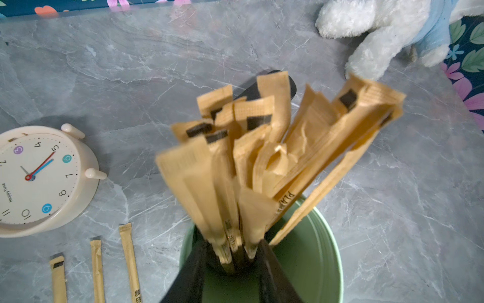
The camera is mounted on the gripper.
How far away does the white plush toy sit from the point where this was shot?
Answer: Maybe 31.6 centimeters.
